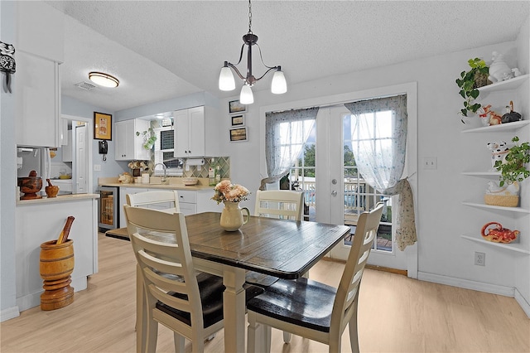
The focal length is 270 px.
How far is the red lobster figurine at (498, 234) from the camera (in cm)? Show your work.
Endpoints: (481, 228), (517, 239)
Actual span ~ 32.6 cm
Apparent span = sqrt((517 - 481)**2 + (239 - 228)**2) = 38 px
Distance = focal length * actual span / apparent span = 270 * 32.6 / 38 = 231.6 cm
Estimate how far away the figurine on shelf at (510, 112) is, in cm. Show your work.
Endpoints: (511, 100), (511, 122)
Actual span ~ 18.2 cm
Apparent span = 122 - 100 = 22 px
Distance = focal length * actual span / apparent span = 270 * 18.2 / 22 = 223.4 cm
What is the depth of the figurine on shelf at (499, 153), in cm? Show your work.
Endpoints: (494, 142), (494, 168)
Actual span ~ 22.3 cm
Apparent span = 168 - 142 = 26 px
Distance = focal length * actual span / apparent span = 270 * 22.3 / 26 = 231.6 cm
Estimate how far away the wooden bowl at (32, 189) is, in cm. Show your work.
Endpoints: (30, 176), (30, 199)
Actual span ~ 20.1 cm
Apparent span = 199 - 176 = 23 px
Distance = focal length * actual span / apparent span = 270 * 20.1 / 23 = 236.0 cm
